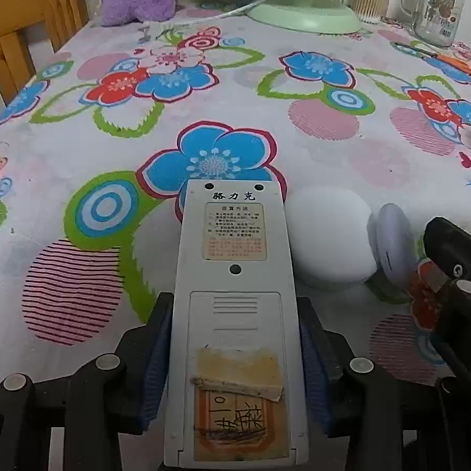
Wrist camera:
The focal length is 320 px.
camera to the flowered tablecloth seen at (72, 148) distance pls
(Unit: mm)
203mm
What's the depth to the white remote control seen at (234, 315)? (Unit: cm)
10.5cm
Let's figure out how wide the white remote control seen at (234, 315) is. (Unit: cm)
4.3cm
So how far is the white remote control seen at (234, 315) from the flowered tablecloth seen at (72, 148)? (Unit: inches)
6.7in
